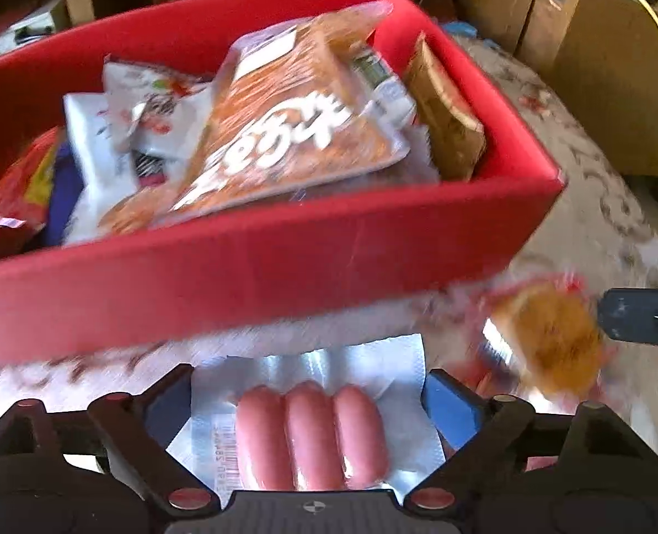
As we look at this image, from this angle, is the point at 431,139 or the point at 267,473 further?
the point at 431,139

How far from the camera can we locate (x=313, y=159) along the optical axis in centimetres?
12.8

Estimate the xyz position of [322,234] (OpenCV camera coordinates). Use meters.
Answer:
(-0.002, -0.009, 0.119)

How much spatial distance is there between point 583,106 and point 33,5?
20.83 inches

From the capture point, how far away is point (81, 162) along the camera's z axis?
0.162 m

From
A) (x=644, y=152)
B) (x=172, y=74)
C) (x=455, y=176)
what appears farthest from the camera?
(x=644, y=152)

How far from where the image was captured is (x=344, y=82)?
0.434 ft

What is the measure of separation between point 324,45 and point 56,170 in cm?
15.1

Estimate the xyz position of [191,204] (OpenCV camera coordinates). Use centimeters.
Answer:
(-4.8, -2.2, 13.8)

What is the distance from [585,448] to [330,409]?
8.6 cm

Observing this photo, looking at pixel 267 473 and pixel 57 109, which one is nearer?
pixel 267 473

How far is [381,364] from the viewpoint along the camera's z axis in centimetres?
14.6

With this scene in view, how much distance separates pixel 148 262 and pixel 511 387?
0.137m

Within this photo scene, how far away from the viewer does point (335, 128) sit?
12.9 centimetres

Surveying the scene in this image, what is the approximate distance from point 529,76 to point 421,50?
0.163m

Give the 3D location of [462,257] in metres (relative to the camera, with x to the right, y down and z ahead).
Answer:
(0.051, -0.004, 0.152)

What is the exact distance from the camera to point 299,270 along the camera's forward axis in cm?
13.2

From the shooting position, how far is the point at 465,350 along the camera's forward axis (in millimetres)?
164

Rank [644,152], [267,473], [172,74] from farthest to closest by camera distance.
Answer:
[644,152]
[172,74]
[267,473]

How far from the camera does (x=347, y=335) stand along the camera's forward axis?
6.50 inches

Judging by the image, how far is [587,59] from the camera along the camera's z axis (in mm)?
302

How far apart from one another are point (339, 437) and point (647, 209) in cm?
78.1
